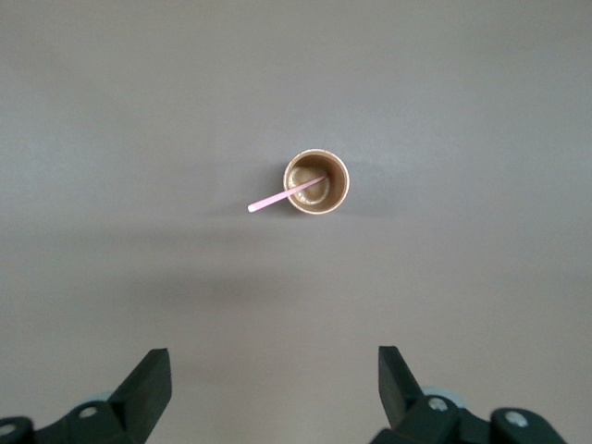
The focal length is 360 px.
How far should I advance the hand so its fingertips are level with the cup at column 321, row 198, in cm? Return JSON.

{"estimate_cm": 38.7}

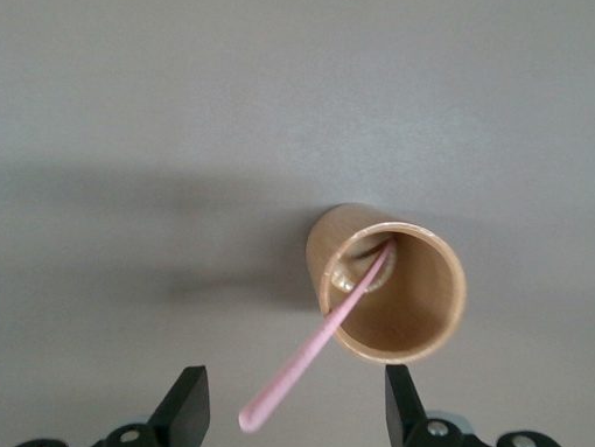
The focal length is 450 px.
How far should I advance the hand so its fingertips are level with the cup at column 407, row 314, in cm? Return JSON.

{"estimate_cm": 12.3}

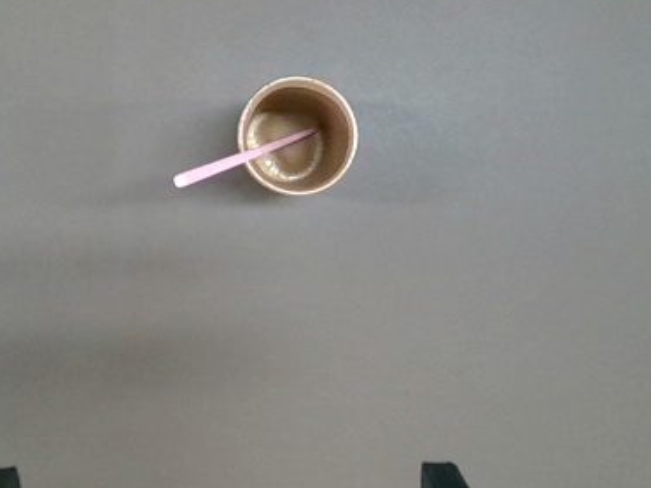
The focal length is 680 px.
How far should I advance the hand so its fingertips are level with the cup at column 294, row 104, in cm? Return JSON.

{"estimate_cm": 38.3}

